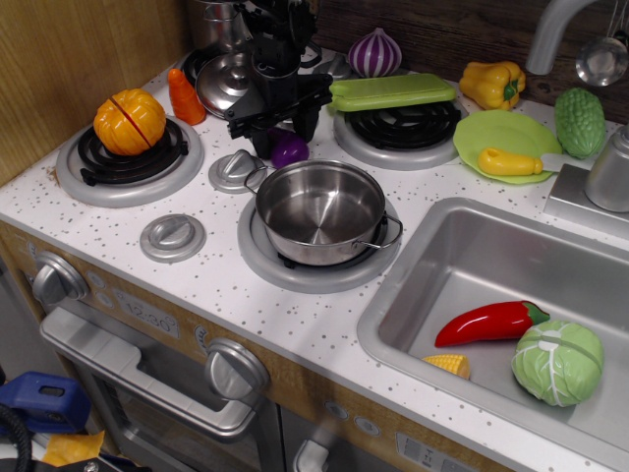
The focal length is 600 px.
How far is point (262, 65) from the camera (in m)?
0.483
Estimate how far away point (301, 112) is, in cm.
55.1
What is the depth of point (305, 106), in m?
0.544
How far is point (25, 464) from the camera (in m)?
0.255
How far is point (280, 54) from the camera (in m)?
0.466
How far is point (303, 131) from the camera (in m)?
0.571
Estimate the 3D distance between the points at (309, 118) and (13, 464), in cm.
37.8
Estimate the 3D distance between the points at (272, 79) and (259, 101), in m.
0.046
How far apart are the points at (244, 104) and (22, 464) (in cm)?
34.6
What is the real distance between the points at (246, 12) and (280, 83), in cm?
6.8
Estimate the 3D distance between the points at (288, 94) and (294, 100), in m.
0.011
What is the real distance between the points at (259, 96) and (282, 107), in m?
0.024
